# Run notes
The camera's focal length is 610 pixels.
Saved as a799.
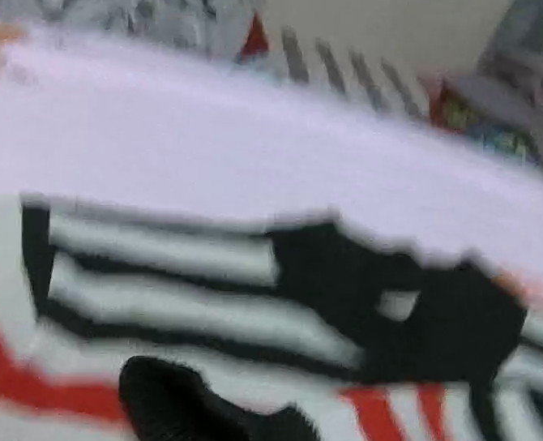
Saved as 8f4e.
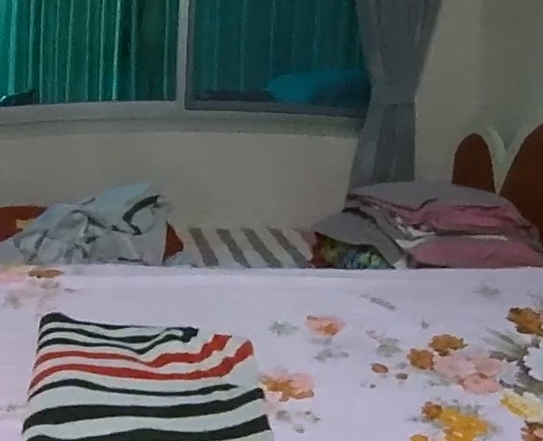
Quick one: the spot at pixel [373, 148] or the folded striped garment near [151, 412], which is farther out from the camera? The spot at pixel [373, 148].
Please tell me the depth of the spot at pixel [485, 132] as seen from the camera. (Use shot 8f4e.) Roughly 2.285 metres.
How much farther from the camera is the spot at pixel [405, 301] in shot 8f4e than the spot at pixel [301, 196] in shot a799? 0.575 metres.
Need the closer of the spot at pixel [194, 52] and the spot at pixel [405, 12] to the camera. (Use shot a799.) The spot at pixel [194, 52].
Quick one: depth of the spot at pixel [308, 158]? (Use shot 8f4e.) Roughly 2.426 metres.
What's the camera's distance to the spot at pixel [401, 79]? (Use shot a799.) Roughly 1.716 metres.
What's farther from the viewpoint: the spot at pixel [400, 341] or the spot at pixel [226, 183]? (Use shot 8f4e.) The spot at pixel [226, 183].
